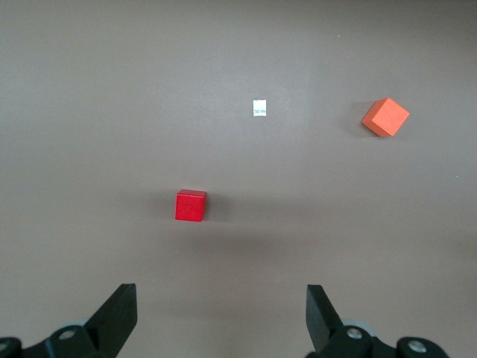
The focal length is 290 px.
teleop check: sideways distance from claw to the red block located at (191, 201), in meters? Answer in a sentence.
In the left-right direction, the red block located at (191, 201) is displaced from the claw by 0.080 meters to the left.
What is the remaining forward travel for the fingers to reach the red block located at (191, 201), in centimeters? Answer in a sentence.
The forward distance from the fingertips along the approach axis to the red block located at (191, 201) is 36.1 centimeters.
